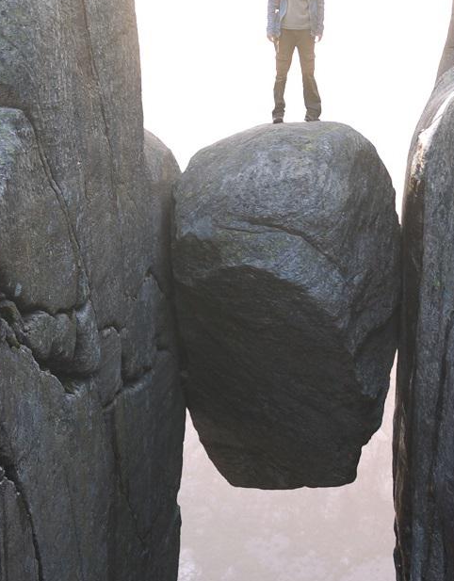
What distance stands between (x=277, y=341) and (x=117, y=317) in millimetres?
4262

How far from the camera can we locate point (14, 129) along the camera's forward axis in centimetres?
1469

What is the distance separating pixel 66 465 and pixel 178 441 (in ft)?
25.6

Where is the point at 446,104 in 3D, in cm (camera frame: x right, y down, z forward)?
(415, -349, 2049)

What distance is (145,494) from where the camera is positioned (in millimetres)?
20318

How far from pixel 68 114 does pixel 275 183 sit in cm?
535

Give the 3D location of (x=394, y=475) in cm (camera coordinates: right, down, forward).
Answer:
(384, 423, 2411)

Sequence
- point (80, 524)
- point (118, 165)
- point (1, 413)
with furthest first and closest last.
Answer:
point (118, 165)
point (80, 524)
point (1, 413)

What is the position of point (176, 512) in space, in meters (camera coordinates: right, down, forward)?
(-1.11, 4.87, 23.05)

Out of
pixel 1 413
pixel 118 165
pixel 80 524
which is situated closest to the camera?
pixel 1 413

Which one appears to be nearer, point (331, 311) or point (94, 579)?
point (94, 579)

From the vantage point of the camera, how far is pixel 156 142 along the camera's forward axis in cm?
2284

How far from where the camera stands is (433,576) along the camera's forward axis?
61.6 feet

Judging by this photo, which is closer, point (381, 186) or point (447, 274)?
point (447, 274)

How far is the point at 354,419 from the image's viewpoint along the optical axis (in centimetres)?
2295

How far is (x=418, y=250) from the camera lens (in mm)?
21557

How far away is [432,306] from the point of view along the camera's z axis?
63.9 ft

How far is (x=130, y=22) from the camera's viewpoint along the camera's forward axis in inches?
790

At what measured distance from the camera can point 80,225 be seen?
658 inches

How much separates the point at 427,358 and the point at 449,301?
1.52 m

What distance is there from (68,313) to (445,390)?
6875mm

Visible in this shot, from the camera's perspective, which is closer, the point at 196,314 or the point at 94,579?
the point at 94,579

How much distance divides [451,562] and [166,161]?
33.4ft
